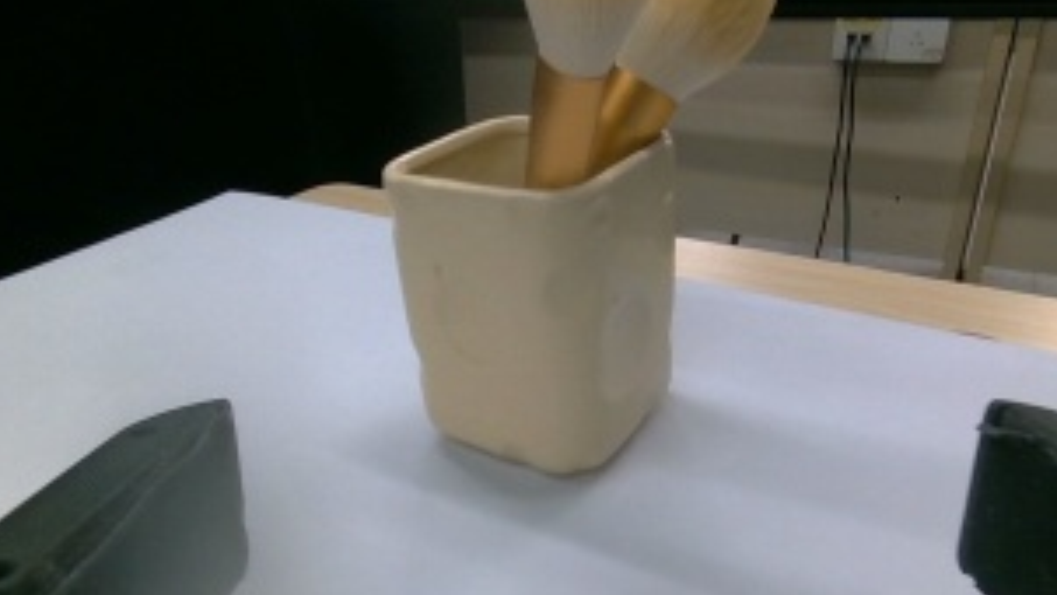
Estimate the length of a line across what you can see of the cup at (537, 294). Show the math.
Actual span ≈ 9.4 cm
Opposite edges: (404, 294), (670, 294)
Span in pixels = 670 - 404 = 266 px
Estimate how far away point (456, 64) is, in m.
1.396
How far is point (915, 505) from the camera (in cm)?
24.9
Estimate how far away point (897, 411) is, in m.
0.293
